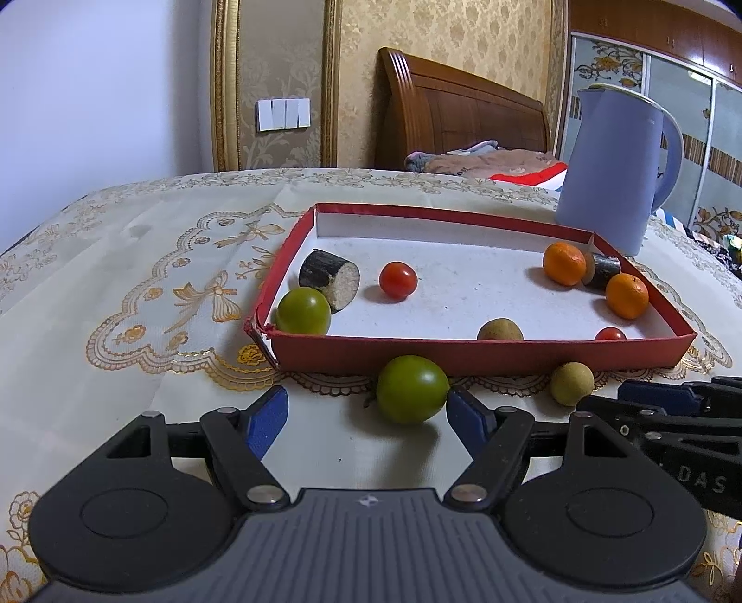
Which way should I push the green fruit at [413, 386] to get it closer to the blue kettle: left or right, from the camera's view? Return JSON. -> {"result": "right"}
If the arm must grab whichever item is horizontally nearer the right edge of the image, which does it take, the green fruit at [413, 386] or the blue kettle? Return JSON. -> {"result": "the blue kettle"}
